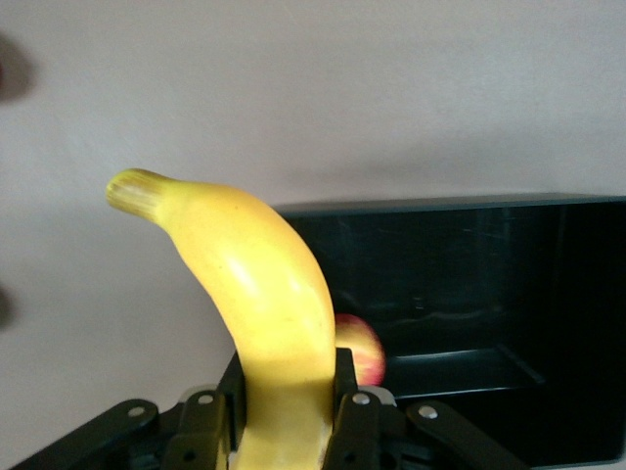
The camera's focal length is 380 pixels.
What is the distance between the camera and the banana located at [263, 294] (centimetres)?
Roughly 11.8 centimetres from the viewpoint.
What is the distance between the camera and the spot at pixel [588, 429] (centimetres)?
Roughly 36.7 centimetres from the viewpoint.
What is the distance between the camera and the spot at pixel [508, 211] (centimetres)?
Roughly 37.9 centimetres from the viewpoint.
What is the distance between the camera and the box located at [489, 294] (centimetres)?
Roughly 39.9 centimetres from the viewpoint.
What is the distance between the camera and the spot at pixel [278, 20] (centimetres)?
Roughly 32.7 centimetres from the viewpoint.
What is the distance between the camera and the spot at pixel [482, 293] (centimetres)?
Roughly 39.8 centimetres from the viewpoint.
